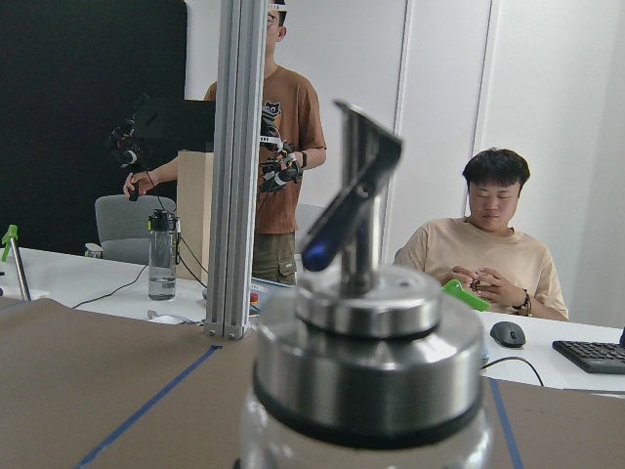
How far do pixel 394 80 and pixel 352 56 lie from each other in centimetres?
26.9

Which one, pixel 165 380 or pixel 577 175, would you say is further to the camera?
pixel 577 175

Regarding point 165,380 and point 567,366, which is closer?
point 165,380

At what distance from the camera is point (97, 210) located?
2.442 m

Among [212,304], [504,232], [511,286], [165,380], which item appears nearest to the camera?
[165,380]

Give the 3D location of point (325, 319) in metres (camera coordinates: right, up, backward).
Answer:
(0.006, -0.043, -0.228)

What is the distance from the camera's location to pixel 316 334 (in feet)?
0.756

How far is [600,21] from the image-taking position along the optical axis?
2.203 meters

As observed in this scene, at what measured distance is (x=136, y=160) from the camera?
5.149 ft

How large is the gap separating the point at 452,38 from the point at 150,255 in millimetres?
1963

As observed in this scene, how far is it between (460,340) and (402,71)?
2.409m

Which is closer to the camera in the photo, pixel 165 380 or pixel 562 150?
pixel 165 380

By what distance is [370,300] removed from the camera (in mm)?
226

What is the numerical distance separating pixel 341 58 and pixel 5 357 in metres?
2.282

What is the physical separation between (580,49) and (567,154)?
51.9 centimetres

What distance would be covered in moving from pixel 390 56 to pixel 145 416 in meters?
2.343

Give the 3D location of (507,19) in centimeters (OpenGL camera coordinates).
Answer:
(98.5, 108.8, -229.1)

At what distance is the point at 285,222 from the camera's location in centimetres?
181.5

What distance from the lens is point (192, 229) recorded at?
139.7 centimetres

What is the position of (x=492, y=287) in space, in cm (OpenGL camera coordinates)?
(54.5, -16.7, -137.5)

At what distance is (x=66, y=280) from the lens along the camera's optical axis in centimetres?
131.5

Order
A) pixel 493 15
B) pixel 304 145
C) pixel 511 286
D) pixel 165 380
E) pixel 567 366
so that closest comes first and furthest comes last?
pixel 165 380
pixel 567 366
pixel 511 286
pixel 304 145
pixel 493 15

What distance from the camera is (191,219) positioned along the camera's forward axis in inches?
54.88
